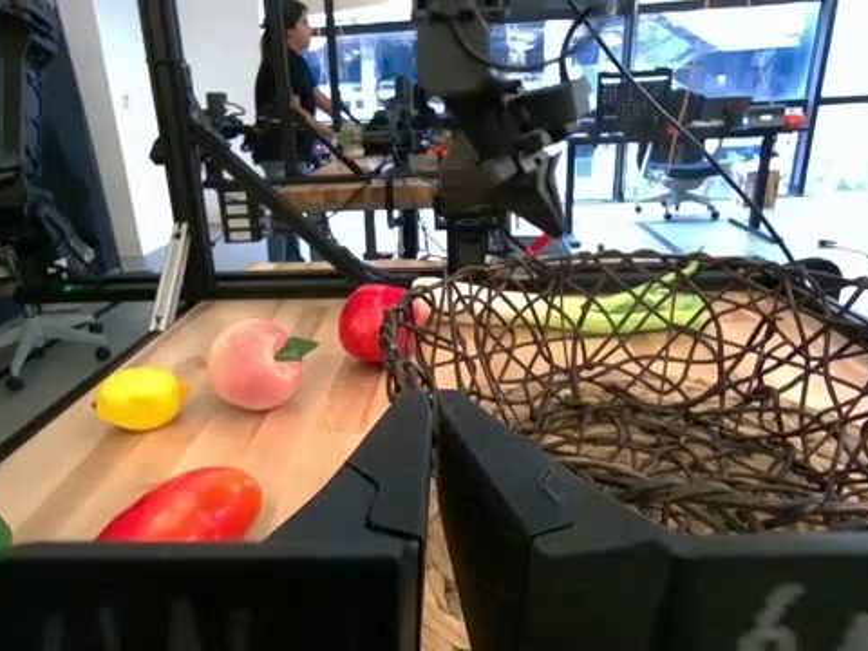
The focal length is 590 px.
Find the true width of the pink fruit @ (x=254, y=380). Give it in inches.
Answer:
3.1in
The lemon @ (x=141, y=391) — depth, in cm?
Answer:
46.7cm
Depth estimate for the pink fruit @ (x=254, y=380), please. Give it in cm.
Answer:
47.7cm
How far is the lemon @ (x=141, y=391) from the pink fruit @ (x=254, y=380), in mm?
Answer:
88mm
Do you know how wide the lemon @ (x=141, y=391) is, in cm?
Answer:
6.4cm
